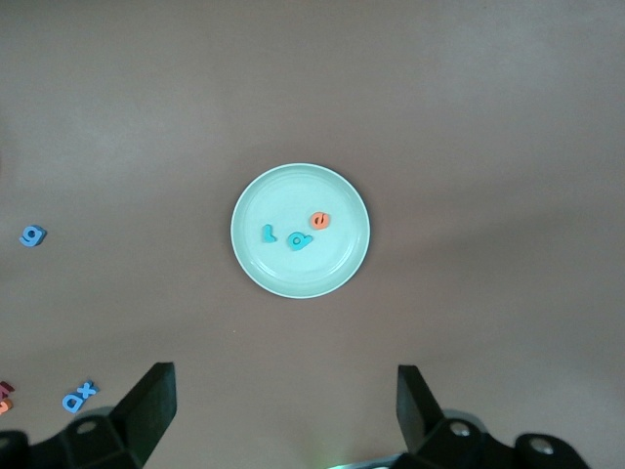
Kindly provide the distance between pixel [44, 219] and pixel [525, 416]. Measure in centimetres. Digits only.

84.4

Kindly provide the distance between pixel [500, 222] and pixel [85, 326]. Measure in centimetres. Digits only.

66.6

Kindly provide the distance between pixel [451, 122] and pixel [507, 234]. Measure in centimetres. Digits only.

19.1

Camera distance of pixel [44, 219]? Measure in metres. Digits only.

0.554

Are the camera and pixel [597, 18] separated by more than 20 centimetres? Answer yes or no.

Yes.

